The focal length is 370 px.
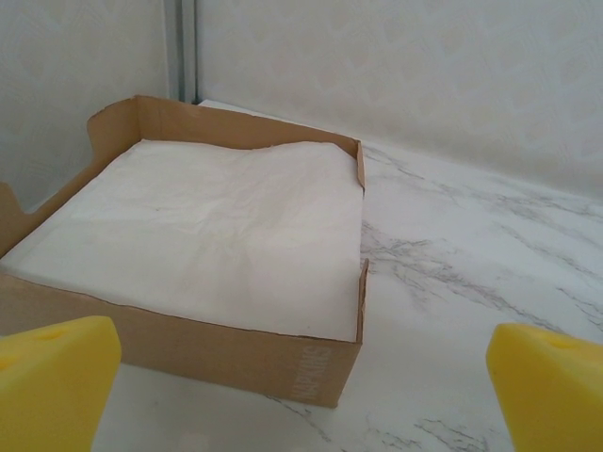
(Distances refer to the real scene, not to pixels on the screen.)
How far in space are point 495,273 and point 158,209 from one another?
0.867 ft

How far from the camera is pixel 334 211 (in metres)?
0.257

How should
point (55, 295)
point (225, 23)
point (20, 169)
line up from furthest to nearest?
point (225, 23) → point (20, 169) → point (55, 295)

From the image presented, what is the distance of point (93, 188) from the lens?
26.5 cm

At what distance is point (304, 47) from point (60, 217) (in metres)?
0.338

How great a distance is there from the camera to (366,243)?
30.1 cm

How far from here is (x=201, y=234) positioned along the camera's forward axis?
0.246 m

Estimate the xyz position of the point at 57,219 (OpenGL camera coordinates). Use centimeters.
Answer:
(-15.6, 0.3, -23.5)

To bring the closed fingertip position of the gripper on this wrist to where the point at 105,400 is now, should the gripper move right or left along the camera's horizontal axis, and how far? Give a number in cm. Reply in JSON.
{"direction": "left", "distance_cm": 5.0}

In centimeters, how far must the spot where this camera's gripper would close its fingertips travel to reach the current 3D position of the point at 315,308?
10.2

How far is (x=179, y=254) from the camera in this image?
0.229 m

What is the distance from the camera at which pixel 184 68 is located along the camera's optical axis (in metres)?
0.482

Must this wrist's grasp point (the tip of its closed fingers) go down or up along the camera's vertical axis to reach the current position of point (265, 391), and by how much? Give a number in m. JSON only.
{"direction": "down", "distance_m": 0.055}

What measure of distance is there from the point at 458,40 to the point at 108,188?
379 mm

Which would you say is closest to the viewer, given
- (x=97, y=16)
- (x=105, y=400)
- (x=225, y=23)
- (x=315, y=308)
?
(x=105, y=400)

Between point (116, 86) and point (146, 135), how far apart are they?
0.318 feet

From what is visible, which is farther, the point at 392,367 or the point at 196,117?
the point at 196,117

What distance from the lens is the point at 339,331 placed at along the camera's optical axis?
0.573 ft

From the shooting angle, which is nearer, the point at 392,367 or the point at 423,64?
the point at 392,367

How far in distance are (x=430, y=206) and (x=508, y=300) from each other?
118 mm

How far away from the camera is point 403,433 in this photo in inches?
7.35

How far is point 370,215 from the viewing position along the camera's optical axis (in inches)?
13.13

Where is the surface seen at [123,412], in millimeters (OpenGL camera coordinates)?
(-84, -90, -174)

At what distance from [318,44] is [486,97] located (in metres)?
0.205

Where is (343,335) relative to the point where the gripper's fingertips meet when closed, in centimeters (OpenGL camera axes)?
(1.9, -2.2, -7.6)

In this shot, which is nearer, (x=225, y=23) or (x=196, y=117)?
(x=196, y=117)

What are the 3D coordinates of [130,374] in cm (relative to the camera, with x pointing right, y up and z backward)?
(-8.8, -7.7, -18.9)
